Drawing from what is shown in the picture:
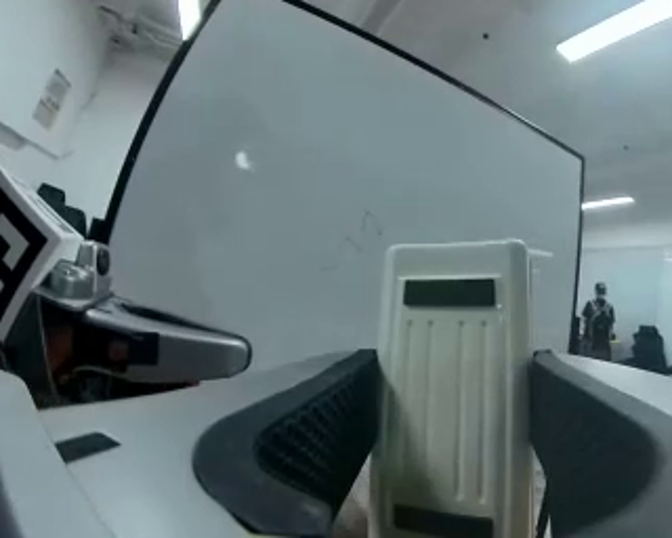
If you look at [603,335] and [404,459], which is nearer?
[404,459]

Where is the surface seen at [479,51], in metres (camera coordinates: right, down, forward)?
(1.378, -2.298, 2.595)

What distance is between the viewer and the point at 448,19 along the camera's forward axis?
2.322 m

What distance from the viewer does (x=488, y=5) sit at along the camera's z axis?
194.8 cm

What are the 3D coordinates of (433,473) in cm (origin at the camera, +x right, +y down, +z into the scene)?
(2.6, 6.7, 9.5)

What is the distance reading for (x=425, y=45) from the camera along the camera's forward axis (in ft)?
9.211

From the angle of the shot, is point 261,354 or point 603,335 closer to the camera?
point 261,354

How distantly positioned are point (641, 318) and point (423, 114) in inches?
224.61

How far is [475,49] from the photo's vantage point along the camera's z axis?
2588 mm

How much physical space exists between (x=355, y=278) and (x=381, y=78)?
47.1cm

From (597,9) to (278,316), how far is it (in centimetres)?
319.1

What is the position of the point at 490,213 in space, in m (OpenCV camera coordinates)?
(0.404, -0.139, 0.769)

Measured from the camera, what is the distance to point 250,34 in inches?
23.76

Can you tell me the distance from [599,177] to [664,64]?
2864mm

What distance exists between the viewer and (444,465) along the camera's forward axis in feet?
0.308

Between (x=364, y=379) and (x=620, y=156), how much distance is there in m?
5.695

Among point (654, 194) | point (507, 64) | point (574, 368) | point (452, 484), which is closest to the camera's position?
point (574, 368)

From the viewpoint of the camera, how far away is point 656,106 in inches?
81.55

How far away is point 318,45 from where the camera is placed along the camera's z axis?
0.637m

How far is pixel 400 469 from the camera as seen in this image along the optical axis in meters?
0.101

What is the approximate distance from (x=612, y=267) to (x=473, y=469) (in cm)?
627.9

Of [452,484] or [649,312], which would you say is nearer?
[452,484]

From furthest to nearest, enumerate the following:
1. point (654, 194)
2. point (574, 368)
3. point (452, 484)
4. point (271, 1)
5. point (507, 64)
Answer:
point (654, 194)
point (507, 64)
point (271, 1)
point (452, 484)
point (574, 368)
